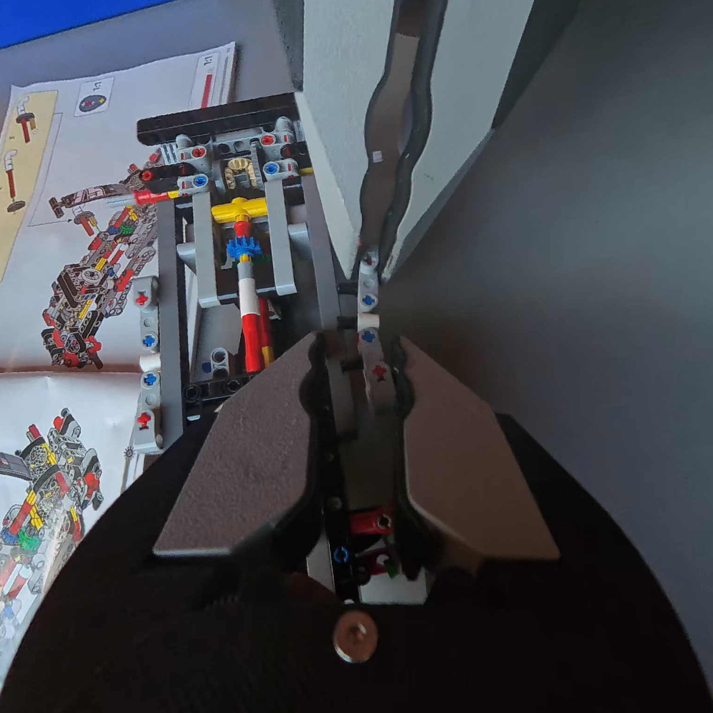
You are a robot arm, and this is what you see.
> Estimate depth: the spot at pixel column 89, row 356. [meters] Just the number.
0.223
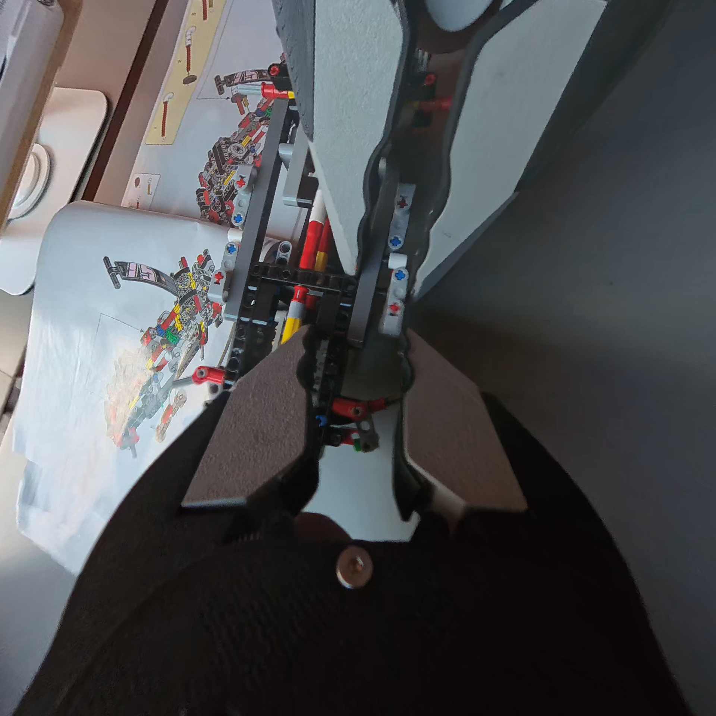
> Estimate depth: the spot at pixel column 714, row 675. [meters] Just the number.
0.117
